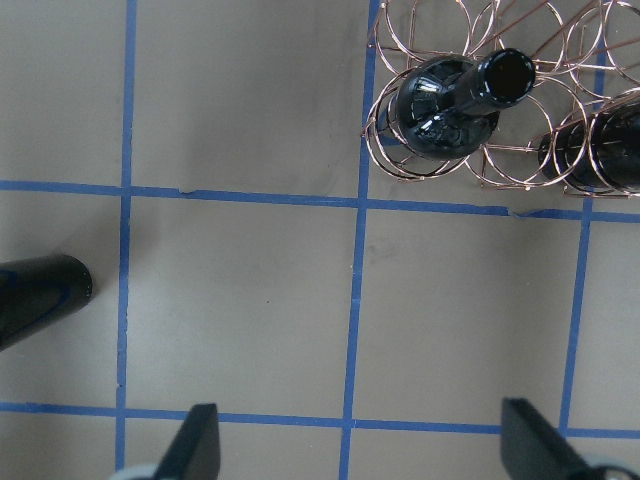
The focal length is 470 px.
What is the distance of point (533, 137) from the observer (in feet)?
1.577

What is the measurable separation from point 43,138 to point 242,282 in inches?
9.91

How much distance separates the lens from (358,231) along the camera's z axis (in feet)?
1.603

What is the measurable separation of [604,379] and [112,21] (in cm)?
64.0

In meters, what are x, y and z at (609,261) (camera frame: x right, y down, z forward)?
(0.307, 0.023, 0.495)

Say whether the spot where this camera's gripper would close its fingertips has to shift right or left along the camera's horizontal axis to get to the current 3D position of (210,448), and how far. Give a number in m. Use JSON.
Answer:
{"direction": "left", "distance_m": 0.044}

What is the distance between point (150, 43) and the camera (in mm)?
468

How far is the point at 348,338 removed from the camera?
49.9 centimetres

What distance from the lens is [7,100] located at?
472 millimetres

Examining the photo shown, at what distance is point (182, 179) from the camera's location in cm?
48.2

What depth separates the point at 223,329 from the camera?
1.628 ft

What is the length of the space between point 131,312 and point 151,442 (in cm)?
14.5

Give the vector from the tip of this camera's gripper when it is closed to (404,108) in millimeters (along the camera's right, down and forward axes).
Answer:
(45, -148, 160)

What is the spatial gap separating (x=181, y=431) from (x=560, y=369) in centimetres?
48.9

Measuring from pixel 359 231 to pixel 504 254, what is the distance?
0.156 meters

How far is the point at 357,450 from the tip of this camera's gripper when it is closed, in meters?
0.391

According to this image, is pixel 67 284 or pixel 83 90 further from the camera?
pixel 83 90

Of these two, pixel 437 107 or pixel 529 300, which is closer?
pixel 437 107

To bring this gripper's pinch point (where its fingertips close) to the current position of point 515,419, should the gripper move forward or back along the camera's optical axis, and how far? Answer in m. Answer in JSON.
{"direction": "back", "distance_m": 0.026}

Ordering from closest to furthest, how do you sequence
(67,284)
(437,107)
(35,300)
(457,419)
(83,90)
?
(437,107), (35,300), (67,284), (83,90), (457,419)

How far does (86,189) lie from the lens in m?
0.482

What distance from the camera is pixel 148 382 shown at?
0.501m

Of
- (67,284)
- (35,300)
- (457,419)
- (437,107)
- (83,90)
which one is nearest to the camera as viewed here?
(437,107)

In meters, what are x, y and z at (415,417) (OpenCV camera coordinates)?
(0.102, 0.193, 0.507)

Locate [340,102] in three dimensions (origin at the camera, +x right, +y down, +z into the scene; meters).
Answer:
(0.019, -0.141, 0.476)

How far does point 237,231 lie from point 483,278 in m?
0.265
